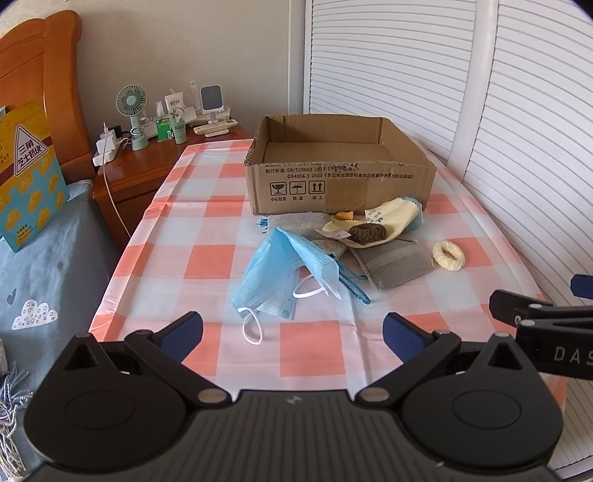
Can you estimate how far the surface at (214, 181) is from the surface at (88, 386)? (Unit: centimetres)
Answer:
43.0
Depth comparison between the surface at (171, 68) and the surface at (508, 355): which is farther?
Answer:
surface at (171, 68)
How far does the surface at (177, 181) lie from the point of view of this shot? (Unit: centimetres)
Answer:
44.4
I need the actual distance from the surface at (171, 68) to the surface at (487, 323), not the on-screen one. (Unit: centimetres)
Answer:
111.9
